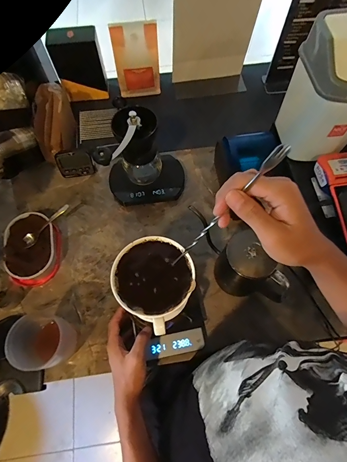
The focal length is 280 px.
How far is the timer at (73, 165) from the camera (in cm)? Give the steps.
Opposite edges: (57, 166), (92, 160)
Physical size across the view ≈ 8.6 cm
Apparent size = √((92 − 57)² + (166 − 160)²) = 36 px
Depth = focal length × physical size ÷ apparent size = 280 × 8.6 ÷ 36 = 66.9 cm
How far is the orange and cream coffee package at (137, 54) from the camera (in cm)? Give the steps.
Opposite edges: (132, 21), (139, 96)
Physical size across the view ≈ 19.7 cm
Apparent size = √((139 − 132)² + (96 − 21)²) = 75 px
Depth = focal length × physical size ÷ apparent size = 280 × 19.7 ÷ 75 = 73.5 cm
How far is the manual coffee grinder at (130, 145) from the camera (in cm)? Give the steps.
Opposite edges: (137, 106), (137, 185)
Physical size across the view ≈ 16.0 cm
Apparent size = 185 − 106 = 79 px
Depth = focal length × physical size ÷ apparent size = 280 × 16.0 ÷ 79 = 56.7 cm
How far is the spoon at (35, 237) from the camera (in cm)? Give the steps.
Opposite edges: (68, 204), (24, 248)
Physical size across the view ≈ 13.3 cm
Apparent size = √((68 − 24)² + (248 − 204)²) = 62 px
Depth = focal length × physical size ÷ apparent size = 280 × 13.3 ÷ 62 = 60.1 cm
